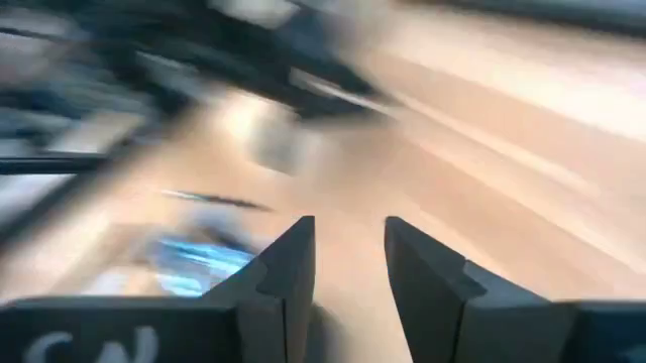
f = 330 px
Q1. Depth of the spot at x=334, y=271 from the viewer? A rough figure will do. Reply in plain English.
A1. 27 cm.

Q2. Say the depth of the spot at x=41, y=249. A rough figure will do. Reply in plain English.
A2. The depth is 47 cm.

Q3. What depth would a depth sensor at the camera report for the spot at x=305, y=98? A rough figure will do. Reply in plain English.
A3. The camera is 30 cm from the spot at x=305, y=98.

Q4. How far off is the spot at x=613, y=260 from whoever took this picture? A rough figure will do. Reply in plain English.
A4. Estimated at 21 cm.

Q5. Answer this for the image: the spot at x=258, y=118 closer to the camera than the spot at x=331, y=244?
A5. No

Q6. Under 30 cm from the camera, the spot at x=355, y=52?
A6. No

